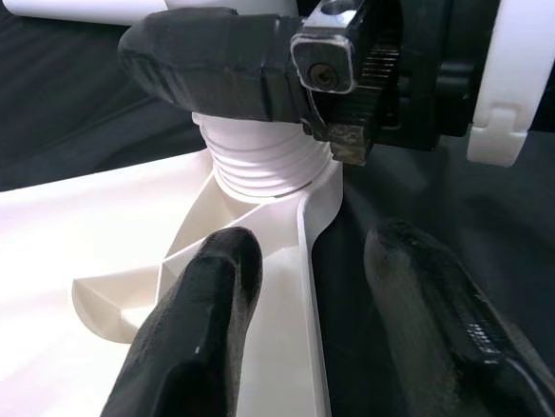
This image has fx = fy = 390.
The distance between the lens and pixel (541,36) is 6.6 cm.
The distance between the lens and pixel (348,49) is 6.8 cm.
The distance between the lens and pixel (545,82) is 7.0 cm.
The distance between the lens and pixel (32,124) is 29.9 cm.
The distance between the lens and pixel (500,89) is 7.2 cm.
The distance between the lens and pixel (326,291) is 16.1 cm.
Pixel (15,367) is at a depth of 16.1 cm.
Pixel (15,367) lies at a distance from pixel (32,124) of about 20.6 cm.
